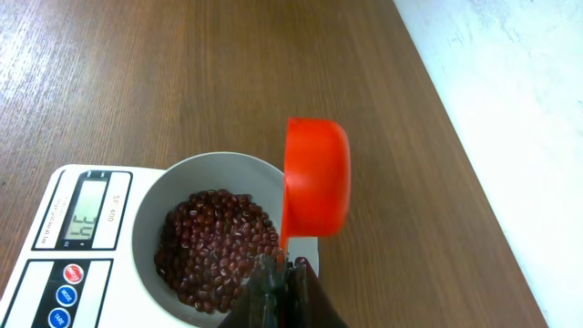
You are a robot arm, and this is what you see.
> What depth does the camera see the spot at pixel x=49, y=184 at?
I'd say 23.7 centimetres.
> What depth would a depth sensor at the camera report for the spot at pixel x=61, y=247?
21.5 centimetres, roughly.
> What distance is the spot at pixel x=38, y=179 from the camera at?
Looks like 24.9 centimetres.
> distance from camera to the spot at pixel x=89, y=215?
I'd say 23.1 centimetres.
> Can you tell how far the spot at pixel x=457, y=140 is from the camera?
Roughly 47.5 centimetres from the viewpoint.
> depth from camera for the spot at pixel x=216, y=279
I'd say 21.0 centimetres.
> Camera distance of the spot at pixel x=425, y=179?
Close to 40.6 centimetres.
